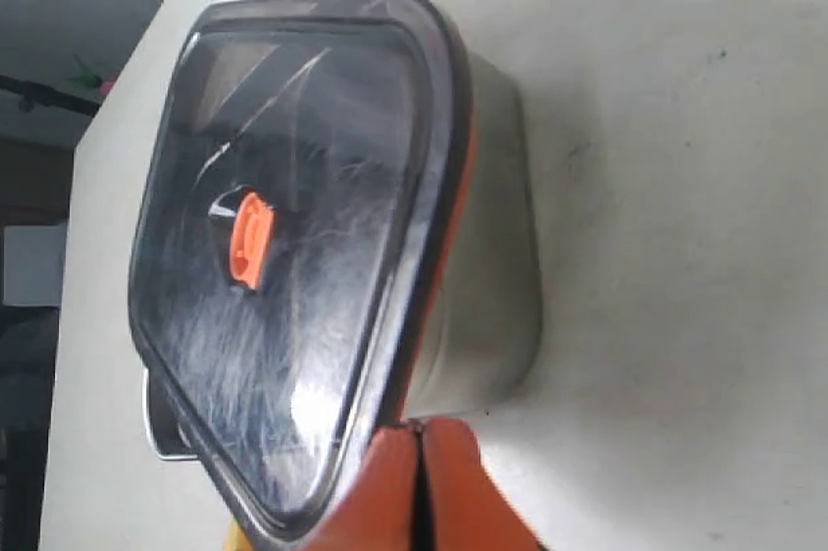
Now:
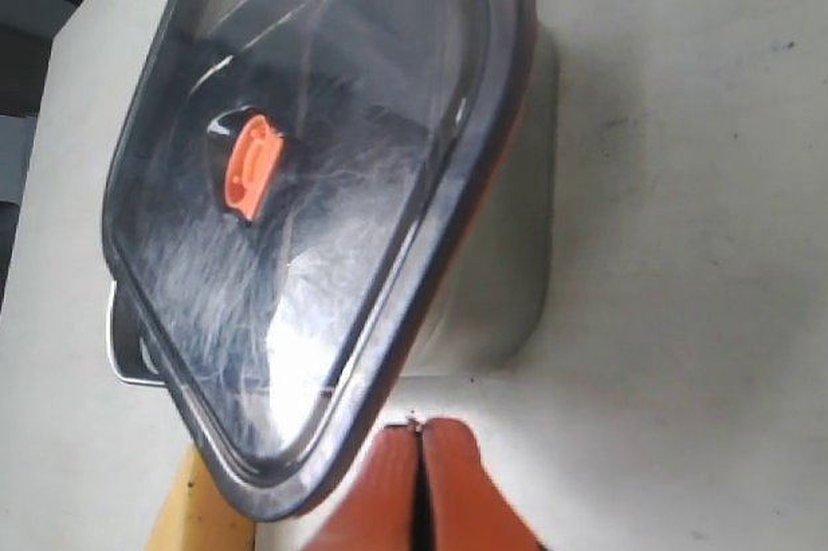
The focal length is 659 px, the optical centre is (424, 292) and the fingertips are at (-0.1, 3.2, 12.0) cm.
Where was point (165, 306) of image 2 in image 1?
[190, 381]
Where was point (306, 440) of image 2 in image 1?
[324, 488]
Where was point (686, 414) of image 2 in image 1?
[685, 418]
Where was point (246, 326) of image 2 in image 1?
[260, 388]
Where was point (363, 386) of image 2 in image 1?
[366, 428]
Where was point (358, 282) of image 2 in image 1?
[351, 331]
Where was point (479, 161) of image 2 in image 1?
[439, 202]
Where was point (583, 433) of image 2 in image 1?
[595, 450]
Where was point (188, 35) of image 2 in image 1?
[187, 128]
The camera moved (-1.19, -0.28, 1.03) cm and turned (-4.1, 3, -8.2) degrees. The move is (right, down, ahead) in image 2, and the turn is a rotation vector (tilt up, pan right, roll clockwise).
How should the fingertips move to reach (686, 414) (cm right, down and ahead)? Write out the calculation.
Match in image 1: (685, 418)
Lens distortion: small
Without the rotation = (685, 418) rotated by (4.1, -3, 8.2) degrees = (626, 400)
Shift in x = 626 - 686 = -60 px
Pixels from centre = 626 - 424 = 202 px
Depth = (focal length * move right - pixels from centre * move ahead) / shift = (659 * (-1.19) - 202 * 1.03) / (-60) = (-784.21 - 208.06) / (-60) = -992.27 / (-60) = 16.5 cm
Right of the camera = (x - centre x) * depth / focal length = (686 - 424) * 16.5 / 659 = 6.6 cm
Down from the camera = (y - centre y) * depth / focal length = (414 - 292) * 16.5 / 659 = 3.1 cm
From the fingertips = (right, down, depth) - fingertips = (6.6, 3.1, 16.5) - (-0.1, 3.2, 12.0) = (6.7, -0.1, 4.5) cm
Between the fingers? no
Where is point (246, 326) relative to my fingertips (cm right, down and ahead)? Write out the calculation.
Match in image 1: (260, 388)
Lens distortion: small
Without the rotation = (260, 388) rotated by (4.1, -3, 8.2) degrees = (215, 315)
Shift in x = 215 - 246 = -31 px
Pixels from centre = 215 - 424 = -209 px
Depth = (focal length * move right - pixels from centre * move ahead) / shift = (659 * (-1.19) - (-209) * 1.03) / (-31) = (-784.21 - (-215.27)) / (-31) = -568.94 / (-31) = 18.4 cm
Right of the camera = (x - centre x) * depth / focal length = (246 - 424) * 18.4 / 659 = -5.0 cm
Down from the camera = (y - centre y) * depth / focal length = (326 - 292) * 18.4 / 659 = 0.9 cm
From the fingertips = (right, down, depth) - fingertips = (-5.0, 0.9, 18.4) - (-0.1, 3.2, 12.0) = (-4.9, -2.3, 6.4) cm
Between the fingers? no
